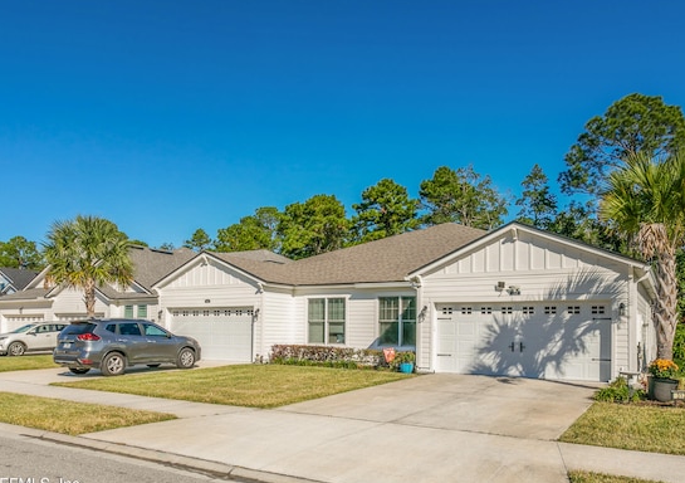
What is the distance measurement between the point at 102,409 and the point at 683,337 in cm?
2609

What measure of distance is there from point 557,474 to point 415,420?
12.4ft

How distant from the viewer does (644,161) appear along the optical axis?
1414 centimetres

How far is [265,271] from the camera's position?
24.1m

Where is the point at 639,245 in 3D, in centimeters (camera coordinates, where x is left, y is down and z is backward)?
(-668, 10, -1384)

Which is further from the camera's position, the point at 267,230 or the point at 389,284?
the point at 267,230

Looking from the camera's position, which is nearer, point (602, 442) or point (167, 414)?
point (602, 442)

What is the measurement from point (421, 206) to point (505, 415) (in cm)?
4087

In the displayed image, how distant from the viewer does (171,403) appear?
12714mm

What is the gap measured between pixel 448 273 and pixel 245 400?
8.44 metres

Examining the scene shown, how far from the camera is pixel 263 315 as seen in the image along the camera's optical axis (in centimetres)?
2241

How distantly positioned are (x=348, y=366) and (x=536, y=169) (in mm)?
34264

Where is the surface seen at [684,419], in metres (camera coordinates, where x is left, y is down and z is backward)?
(-5.88, 3.06, -10.66)

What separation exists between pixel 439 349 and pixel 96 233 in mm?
16528

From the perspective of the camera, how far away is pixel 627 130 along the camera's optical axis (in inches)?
1737

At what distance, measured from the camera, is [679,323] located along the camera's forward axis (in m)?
30.5

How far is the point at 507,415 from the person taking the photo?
11357 mm

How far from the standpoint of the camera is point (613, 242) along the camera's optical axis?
38582mm

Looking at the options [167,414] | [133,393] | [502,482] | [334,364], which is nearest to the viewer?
[502,482]

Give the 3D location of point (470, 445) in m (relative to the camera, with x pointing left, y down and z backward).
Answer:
(-1.84, 2.93, -8.86)

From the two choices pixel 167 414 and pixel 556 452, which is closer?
pixel 556 452

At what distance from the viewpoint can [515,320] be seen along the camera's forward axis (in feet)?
58.3

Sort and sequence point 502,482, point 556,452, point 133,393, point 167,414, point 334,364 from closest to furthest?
point 502,482
point 556,452
point 167,414
point 133,393
point 334,364
